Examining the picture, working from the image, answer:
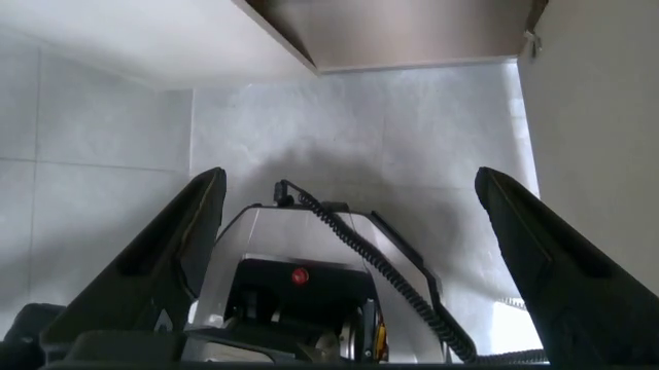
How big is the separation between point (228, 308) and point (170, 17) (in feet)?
1.685

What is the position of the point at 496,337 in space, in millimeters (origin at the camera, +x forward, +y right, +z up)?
(744, 371, -341)

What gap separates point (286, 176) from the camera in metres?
0.902

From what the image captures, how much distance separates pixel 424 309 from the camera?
1.776 ft

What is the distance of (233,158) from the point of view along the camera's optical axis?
37.58 inches

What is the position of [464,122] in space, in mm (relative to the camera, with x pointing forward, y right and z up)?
(763, 307, 137)

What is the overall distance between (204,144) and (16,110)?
0.432 metres

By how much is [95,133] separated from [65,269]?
293 mm

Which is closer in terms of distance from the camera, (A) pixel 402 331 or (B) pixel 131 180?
(A) pixel 402 331

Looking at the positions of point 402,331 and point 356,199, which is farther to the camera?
point 356,199

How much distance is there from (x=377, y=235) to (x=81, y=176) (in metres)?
0.623

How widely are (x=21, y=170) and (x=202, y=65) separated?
37.6 cm

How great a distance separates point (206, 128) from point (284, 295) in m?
0.574

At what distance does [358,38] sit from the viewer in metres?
0.703

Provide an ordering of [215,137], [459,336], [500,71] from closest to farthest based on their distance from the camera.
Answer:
[459,336] < [500,71] < [215,137]

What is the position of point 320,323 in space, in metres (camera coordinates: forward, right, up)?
(0.613, -0.014, -0.253)

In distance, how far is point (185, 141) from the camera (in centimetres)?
97.9

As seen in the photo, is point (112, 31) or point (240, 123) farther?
point (240, 123)

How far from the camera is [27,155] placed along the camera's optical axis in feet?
2.015

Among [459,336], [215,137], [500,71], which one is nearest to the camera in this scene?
[459,336]

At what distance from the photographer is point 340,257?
0.595m

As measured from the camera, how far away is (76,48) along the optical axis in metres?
0.616

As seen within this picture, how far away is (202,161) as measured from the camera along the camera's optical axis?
987 mm
